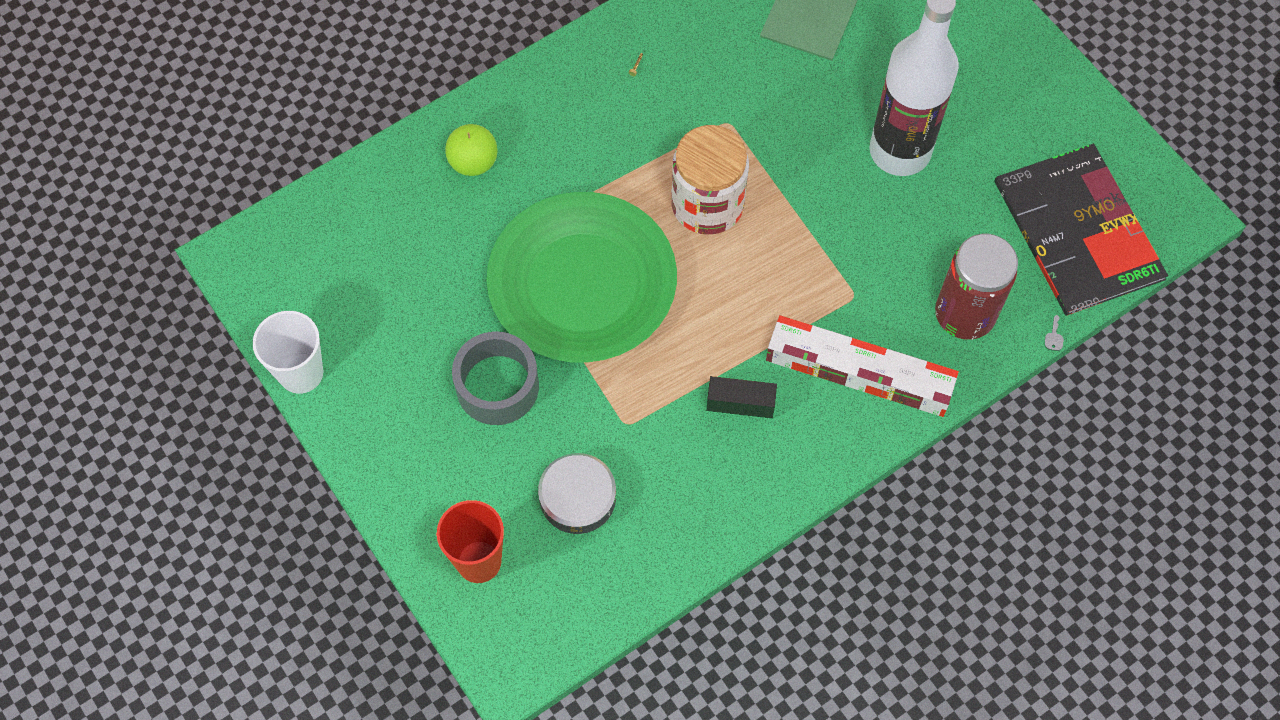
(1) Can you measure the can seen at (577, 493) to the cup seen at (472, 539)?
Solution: The can seen at (577, 493) and the cup seen at (472, 539) are 0.13 m apart.
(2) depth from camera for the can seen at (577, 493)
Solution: In this image, the depth of the can seen at (577, 493) is roughly 1.84 m.
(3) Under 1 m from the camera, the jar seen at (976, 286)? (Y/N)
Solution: N
